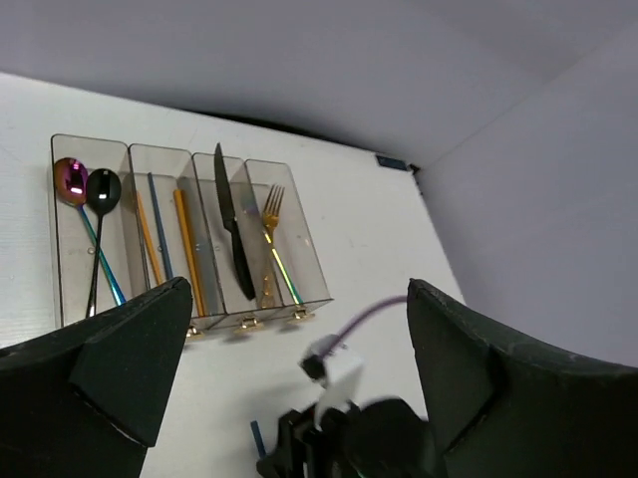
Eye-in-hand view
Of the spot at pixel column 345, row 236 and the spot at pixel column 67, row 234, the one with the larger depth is the spot at pixel column 345, row 236.
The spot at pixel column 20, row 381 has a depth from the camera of 64 mm.
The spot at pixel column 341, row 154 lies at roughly 805 mm from the camera.
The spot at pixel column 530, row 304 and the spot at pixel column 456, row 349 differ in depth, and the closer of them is the spot at pixel column 456, row 349.
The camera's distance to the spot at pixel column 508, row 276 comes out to 819 mm.
